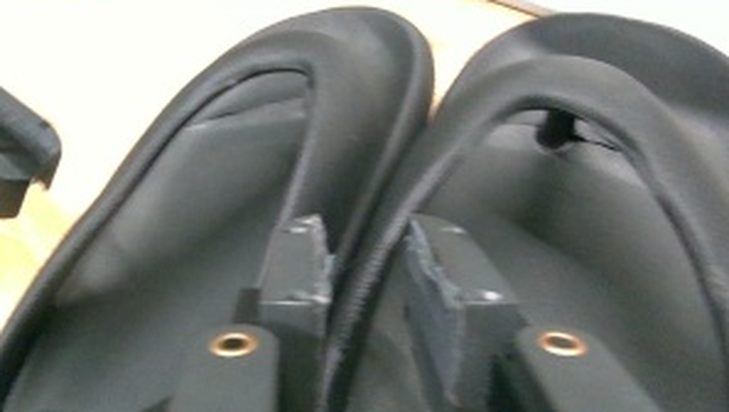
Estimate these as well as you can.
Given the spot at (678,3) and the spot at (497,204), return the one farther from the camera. the spot at (678,3)
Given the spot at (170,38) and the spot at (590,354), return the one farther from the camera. the spot at (170,38)
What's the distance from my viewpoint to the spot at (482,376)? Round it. 8 cm
